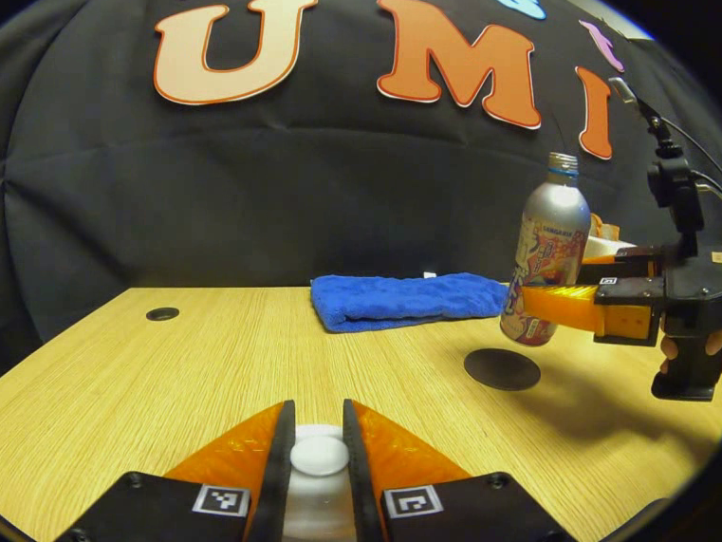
Say whether point (80, 239) sits closer to the lens than point (441, 377) does.
Answer: no
Is it the case that point (228, 115) is closer to the camera than point (258, 470)?
Answer: no
Is point (337, 301) out past 64cm from the camera?
Answer: no
